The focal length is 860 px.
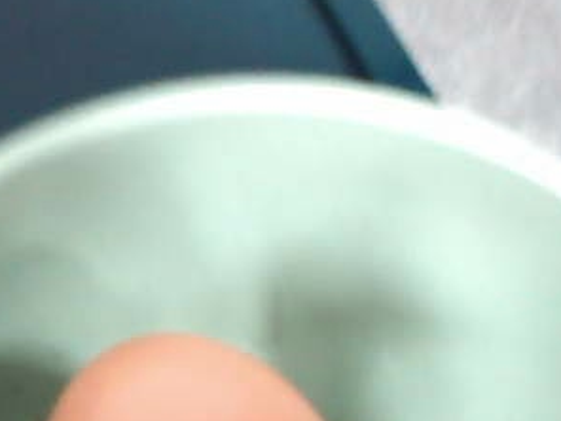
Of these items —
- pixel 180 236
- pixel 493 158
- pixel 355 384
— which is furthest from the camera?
pixel 355 384

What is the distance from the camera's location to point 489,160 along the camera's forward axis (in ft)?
0.376

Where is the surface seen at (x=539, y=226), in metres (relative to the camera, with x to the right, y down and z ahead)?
(0.035, 0.002, 0.120)

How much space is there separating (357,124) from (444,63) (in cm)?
8.3

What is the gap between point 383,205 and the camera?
0.421 feet

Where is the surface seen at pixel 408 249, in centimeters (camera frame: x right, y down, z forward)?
(2.0, 0.6, 13.5)

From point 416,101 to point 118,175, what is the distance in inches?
3.17

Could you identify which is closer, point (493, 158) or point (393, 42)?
point (493, 158)

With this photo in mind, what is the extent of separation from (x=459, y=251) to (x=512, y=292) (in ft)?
0.033

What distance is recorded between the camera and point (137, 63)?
173 mm

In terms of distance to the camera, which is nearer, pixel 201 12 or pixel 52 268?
pixel 52 268

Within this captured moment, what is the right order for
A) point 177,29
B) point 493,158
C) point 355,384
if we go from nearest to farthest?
point 493,158
point 355,384
point 177,29

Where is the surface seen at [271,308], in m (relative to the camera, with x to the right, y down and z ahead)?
(-0.001, 0.017, 0.152)

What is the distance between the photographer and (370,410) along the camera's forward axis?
0.514 feet

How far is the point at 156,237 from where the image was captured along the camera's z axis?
0.135 metres

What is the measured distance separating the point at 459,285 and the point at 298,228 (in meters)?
0.026

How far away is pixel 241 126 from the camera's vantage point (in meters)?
0.114

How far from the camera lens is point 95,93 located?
16.9 centimetres

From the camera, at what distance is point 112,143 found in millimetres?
111

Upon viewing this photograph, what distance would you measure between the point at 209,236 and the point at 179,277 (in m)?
0.011

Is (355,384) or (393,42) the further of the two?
(393,42)

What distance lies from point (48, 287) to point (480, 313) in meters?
0.068

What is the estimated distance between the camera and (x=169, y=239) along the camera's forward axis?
5.36 inches
